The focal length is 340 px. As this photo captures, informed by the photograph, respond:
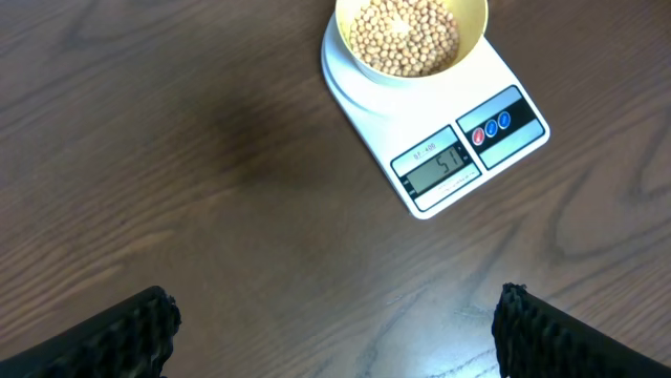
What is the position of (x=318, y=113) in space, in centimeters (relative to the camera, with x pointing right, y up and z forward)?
(-2.0, 7.6, 34.4)

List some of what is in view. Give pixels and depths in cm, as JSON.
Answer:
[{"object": "bowl", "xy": [412, 40], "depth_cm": 30.0}, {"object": "scale", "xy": [470, 145], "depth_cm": 31.2}]

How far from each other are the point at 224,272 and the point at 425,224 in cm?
19.4

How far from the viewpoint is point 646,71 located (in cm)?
33.6

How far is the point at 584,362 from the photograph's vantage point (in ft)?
0.218

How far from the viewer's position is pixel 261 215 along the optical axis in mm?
328

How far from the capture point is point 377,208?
0.324 m

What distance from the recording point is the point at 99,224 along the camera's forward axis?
33.4cm

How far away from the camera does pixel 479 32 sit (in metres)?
0.267

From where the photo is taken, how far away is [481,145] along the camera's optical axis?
312mm

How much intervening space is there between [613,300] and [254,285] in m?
0.325

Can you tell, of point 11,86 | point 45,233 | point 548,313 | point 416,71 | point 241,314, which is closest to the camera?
point 548,313

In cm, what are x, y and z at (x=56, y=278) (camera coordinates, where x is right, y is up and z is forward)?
(-27.3, -8.6, 32.7)

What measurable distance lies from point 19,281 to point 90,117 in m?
0.175

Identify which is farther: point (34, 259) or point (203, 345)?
point (34, 259)

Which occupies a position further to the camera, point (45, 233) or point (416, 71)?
point (45, 233)

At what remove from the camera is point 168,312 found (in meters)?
0.095

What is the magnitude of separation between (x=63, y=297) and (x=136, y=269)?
75 mm
